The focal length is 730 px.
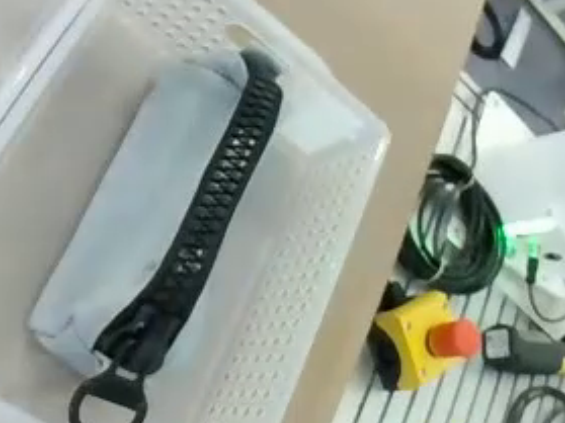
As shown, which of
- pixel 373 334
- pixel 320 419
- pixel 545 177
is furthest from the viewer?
pixel 545 177

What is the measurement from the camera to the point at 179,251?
35.8cm

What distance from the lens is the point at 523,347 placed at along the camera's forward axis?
0.809 meters

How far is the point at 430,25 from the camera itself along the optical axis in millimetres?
686

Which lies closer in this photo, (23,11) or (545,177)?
(23,11)

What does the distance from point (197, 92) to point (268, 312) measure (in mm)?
146

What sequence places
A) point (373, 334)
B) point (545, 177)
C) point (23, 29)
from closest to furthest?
point (23, 29)
point (373, 334)
point (545, 177)

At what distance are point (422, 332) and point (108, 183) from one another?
37.6 cm

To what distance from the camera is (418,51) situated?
664 millimetres

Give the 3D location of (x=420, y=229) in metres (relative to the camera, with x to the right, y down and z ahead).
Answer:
(0.146, 0.018, 0.770)

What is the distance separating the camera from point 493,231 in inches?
32.41

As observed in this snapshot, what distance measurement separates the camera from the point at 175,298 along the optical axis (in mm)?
355

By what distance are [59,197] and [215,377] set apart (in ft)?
0.489

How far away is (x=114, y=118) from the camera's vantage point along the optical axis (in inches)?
18.17

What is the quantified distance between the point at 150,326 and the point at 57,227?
11.0 centimetres

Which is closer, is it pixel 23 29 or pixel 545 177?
pixel 23 29

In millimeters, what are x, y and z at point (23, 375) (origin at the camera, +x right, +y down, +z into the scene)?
(-144, 91, 385)

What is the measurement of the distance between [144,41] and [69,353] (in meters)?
0.223

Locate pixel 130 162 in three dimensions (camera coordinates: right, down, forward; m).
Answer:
(-0.092, -0.031, 0.444)

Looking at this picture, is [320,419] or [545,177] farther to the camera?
[545,177]

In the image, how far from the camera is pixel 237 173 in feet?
1.258

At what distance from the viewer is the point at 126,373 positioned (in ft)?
1.152

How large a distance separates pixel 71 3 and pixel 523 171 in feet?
1.946
